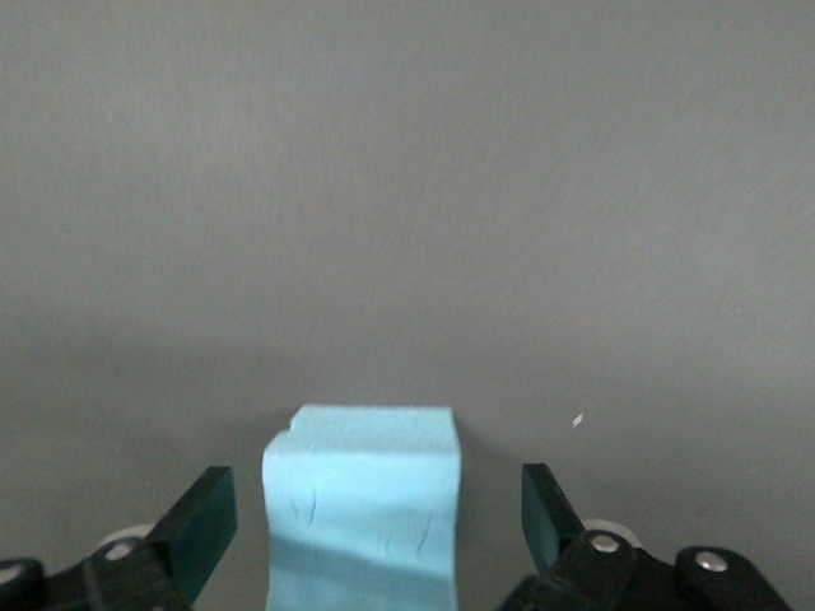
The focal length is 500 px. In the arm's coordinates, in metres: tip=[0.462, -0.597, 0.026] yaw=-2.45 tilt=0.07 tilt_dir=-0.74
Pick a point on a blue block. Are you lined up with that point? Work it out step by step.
Blue block: pixel (361, 480)
Going straight down, the gripper lands at: (380, 497)
Offset right in the picture ≈ -0.005 m
Offset up in the picture ≈ 0.009 m
Picture right, in the arm's axes = (cos(yaw), sin(yaw)) = (cos(-2.45), sin(-2.45)) = (-0.770, -0.638)
Picture up, in the arm's axes = (-sin(yaw), cos(yaw)) = (0.638, -0.770)
Move = offset right * picture right + offset up * picture up = -0.005 * (-0.770, -0.638) + 0.009 * (0.638, -0.770) = (0.010, -0.004) m
Goal = tip + move = (0.462, -0.597) + (0.010, -0.004) = (0.472, -0.601) m
Length of the move = sqrt(0.010^2 + (-0.004)^2) = 0.011 m
Lined up (within 0.02 m)? 0.011 < 0.02, so yes
